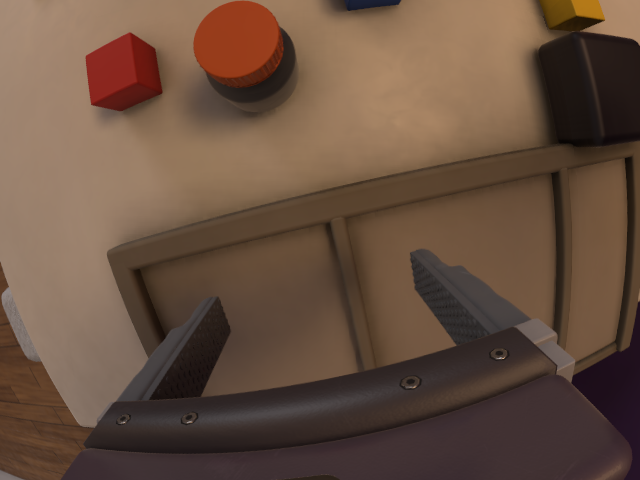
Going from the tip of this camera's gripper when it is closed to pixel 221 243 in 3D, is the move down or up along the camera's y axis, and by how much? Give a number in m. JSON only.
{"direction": "up", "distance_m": 0.028}

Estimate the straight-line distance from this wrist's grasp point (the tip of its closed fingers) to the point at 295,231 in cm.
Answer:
10.2

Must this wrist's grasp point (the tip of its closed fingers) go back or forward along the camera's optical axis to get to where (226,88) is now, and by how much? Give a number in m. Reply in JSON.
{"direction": "forward", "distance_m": 0.022}

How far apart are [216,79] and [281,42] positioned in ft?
0.15

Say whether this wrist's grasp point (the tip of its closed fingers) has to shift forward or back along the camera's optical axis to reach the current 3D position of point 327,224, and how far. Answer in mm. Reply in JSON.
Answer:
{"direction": "forward", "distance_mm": 92}

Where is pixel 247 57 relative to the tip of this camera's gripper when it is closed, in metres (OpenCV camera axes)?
(-0.041, -0.138, -0.013)

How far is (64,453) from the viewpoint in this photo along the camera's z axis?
1.33 meters

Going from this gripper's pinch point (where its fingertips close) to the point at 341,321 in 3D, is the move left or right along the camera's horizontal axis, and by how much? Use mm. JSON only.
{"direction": "right", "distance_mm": 21}

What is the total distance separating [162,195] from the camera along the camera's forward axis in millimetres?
282

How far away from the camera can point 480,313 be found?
0.325ft

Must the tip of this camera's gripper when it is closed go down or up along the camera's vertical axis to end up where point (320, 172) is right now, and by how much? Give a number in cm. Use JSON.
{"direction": "up", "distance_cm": 8.9}

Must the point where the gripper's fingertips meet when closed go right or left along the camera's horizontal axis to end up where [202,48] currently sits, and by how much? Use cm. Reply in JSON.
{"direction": "left", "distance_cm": 6.9}

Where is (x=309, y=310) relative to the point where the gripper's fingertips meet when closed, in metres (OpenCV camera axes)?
(-0.008, 0.033, 0.109)

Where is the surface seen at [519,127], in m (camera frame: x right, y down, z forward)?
(0.195, -0.110, 0.270)

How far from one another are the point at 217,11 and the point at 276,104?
0.10 metres

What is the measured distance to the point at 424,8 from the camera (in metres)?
0.24

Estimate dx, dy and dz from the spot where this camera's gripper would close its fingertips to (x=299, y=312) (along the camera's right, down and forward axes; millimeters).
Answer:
(-17, 35, 109)

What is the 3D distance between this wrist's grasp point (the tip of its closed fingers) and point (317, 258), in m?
0.10

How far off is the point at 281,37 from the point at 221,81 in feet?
0.15

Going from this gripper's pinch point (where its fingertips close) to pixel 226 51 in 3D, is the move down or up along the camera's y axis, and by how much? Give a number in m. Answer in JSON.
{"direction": "up", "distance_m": 0.143}
